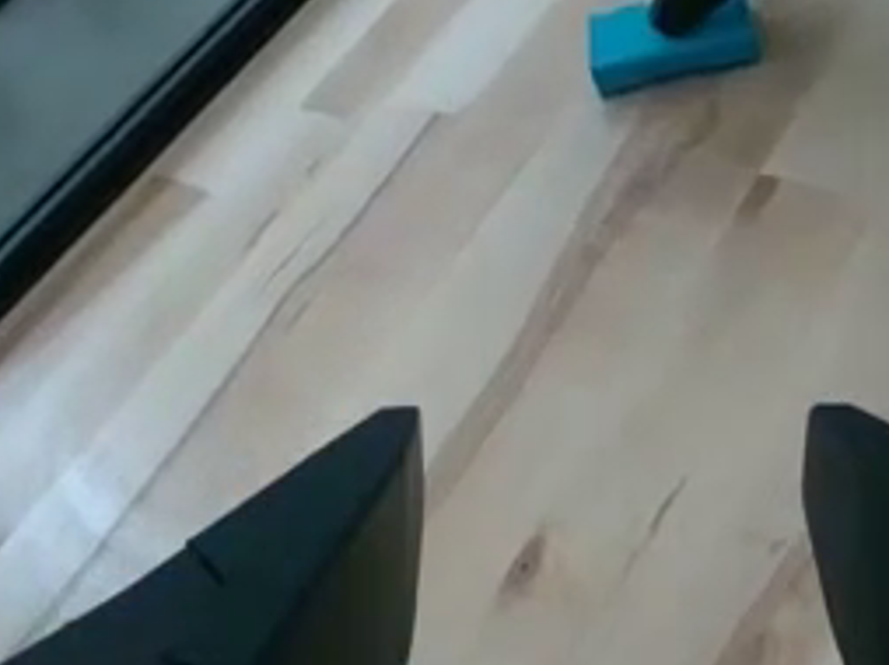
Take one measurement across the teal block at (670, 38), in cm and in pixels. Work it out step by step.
Physical size ~ 6.3 cm
Opposite edges: (590, 58), (756, 18)
Size in the image = sqrt((756 - 590)**2 + (58 - 18)**2) = 171 px
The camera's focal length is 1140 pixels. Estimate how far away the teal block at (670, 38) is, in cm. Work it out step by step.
Depth = focal length * physical size / size in the image = 1140 * 6.3 / 171 = 42.0 cm
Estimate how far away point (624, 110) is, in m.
0.427
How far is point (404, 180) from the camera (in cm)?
44.5
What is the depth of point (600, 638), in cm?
29.3
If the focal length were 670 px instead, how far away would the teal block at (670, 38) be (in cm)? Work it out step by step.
Depth = focal length * physical size / size in the image = 670 * 6.3 / 171 = 24.7 cm
